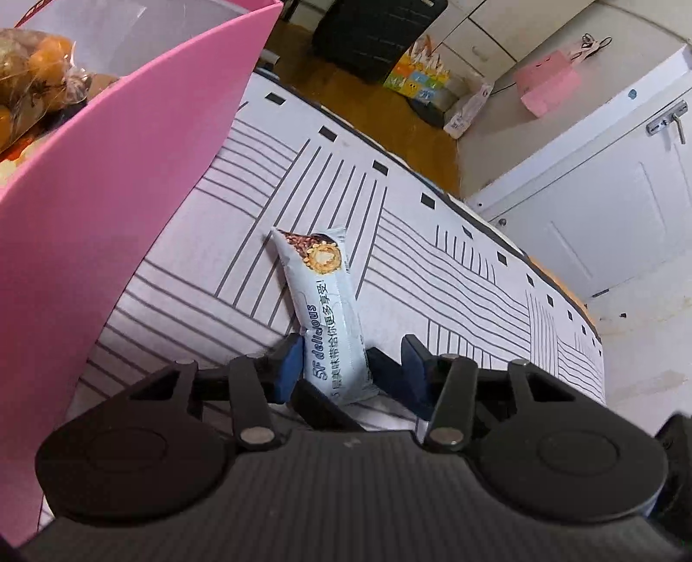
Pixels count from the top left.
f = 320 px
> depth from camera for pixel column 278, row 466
2.0 inches
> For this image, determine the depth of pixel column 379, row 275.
8.4 inches
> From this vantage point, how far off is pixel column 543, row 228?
46.0 inches
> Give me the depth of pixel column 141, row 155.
3.0 inches
